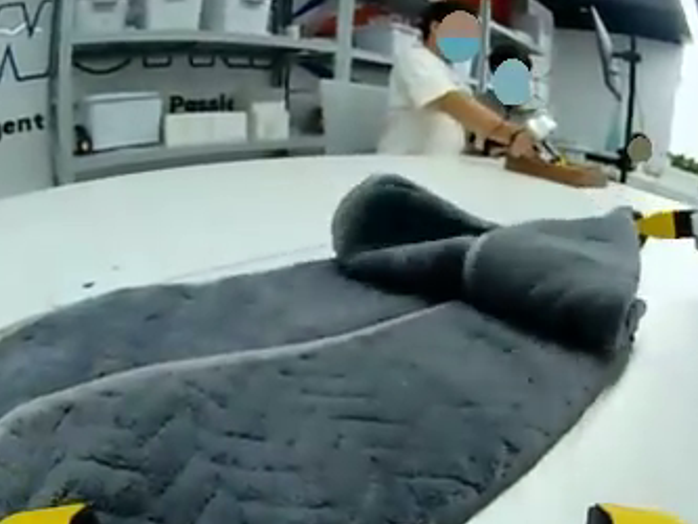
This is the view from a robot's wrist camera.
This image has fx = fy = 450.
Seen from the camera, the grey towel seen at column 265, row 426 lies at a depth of 15.9 centimeters.
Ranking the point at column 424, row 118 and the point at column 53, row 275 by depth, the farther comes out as the point at column 424, row 118.
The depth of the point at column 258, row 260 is 35.6 centimeters.
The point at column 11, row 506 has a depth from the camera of 9.9 centimeters.
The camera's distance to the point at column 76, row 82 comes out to 196.8 centimeters.
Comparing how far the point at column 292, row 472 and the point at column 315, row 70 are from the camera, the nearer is the point at column 292, row 472.
